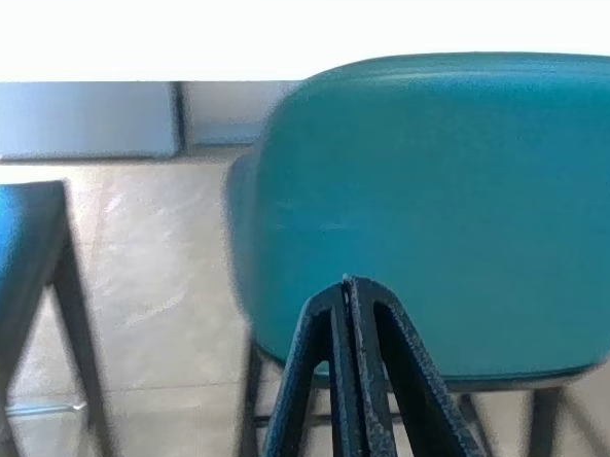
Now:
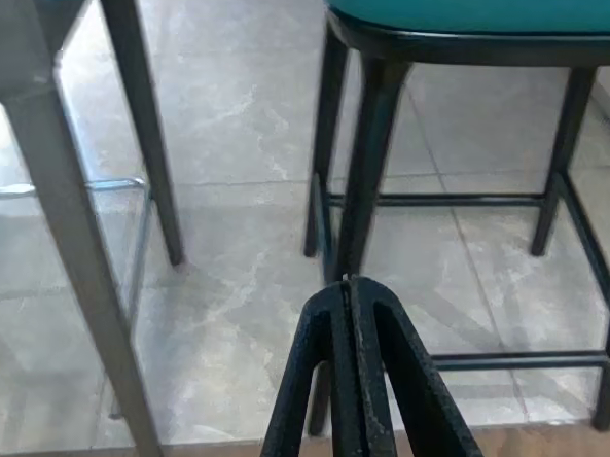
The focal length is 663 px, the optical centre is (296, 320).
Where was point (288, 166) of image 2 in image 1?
[218, 366]
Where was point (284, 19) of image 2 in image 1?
[213, 206]
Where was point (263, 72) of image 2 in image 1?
[195, 263]
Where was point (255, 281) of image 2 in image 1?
out of view
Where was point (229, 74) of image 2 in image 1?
[163, 264]
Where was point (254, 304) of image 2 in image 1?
out of view
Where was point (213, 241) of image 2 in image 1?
[146, 450]
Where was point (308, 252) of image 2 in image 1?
out of view
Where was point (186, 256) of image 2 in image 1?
out of view
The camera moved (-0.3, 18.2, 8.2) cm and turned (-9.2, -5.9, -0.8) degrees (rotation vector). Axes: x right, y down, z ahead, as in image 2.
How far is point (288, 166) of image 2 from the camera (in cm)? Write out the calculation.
In image 1: (218, 366)
Lens distortion: small
Corrected for the turn = (218, 366) rotated by (9.2, 5.9, 0.8) degrees = (287, 259)
Shift in y = 259 - 166 = 93 px
Pixels from centre = 259 - 320 = -61 px
Depth = (focal length * move down - pixels from centre * move ahead) / shift = (663 * 18.2 - (-61) * 8.2) / 93 = (12066.6 - (-500.2)) / 93 = 12566.8 / 93 = 135.1 cm
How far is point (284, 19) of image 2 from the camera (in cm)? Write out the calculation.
In image 1: (213, 206)
Lens distortion: small
Corrected for the turn = (213, 206) rotated by (9.2, 5.9, 0.8) degrees = (282, 93)
Shift in y = 93 - 19 = 74 px
Pixels from centre = 93 - 320 = -227 px
Depth = (focal length * move down - pixels from centre * move ahead) / shift = (663 * 18.2 - (-227) * 8.2) / 74 = (12066.6 - (-1861.4)) / 74 = 13928 / 74 = 188.2 cm
